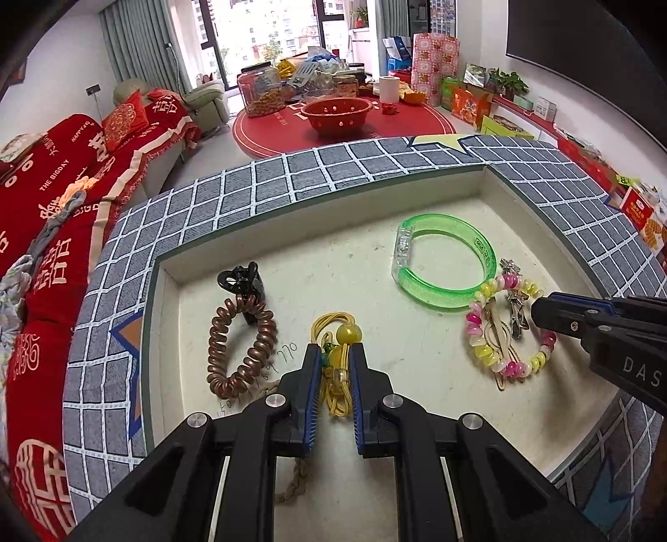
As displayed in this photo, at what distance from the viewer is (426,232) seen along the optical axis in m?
0.182

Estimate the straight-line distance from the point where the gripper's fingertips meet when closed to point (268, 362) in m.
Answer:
0.040

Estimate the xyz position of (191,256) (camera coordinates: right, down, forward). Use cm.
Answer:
(-10.5, -2.1, 16.5)

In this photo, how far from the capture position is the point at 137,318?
0.168 meters

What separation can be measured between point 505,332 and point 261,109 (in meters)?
0.998

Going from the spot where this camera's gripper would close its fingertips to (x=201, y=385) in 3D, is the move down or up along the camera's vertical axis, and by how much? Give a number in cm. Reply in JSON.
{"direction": "down", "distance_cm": 2.7}

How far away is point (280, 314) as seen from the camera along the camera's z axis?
156mm

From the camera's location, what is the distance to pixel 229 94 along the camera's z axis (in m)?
3.017

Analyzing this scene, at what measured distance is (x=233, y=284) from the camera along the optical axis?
0.144 m

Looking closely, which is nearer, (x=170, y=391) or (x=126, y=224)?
(x=170, y=391)

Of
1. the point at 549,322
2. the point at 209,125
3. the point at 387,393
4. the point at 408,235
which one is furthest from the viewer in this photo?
the point at 209,125

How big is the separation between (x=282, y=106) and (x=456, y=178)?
0.894m

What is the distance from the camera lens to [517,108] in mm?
1224

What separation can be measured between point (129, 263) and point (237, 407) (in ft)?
0.700

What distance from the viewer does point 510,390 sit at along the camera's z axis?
0.113m

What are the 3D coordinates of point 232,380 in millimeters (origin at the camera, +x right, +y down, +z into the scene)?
(-52, 48, 116)

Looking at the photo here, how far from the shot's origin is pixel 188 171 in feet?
4.949

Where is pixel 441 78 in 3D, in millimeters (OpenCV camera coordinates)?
(951, -1881, 1625)

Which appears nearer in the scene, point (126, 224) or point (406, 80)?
point (126, 224)

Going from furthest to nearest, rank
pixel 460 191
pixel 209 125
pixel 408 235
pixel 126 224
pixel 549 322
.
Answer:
1. pixel 209 125
2. pixel 126 224
3. pixel 460 191
4. pixel 408 235
5. pixel 549 322

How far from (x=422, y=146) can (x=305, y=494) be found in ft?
1.177

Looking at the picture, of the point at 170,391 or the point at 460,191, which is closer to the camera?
the point at 170,391

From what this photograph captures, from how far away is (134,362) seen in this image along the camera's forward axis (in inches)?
5.78

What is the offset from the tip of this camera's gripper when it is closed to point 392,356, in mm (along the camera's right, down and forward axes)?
(31, 4, 4)

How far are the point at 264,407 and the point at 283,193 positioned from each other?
0.211 m

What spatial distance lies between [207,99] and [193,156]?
1.693ft

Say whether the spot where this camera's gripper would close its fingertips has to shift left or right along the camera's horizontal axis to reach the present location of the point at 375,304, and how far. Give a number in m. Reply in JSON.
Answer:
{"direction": "right", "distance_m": 0.024}
